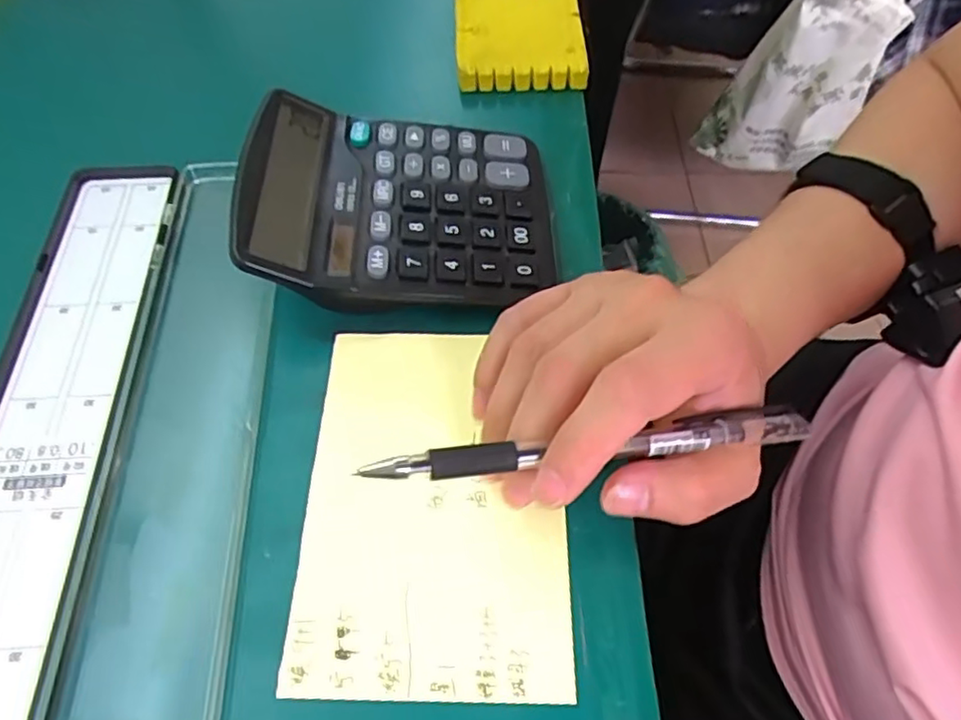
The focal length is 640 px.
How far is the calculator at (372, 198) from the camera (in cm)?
31.0
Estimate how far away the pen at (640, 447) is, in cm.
22.0
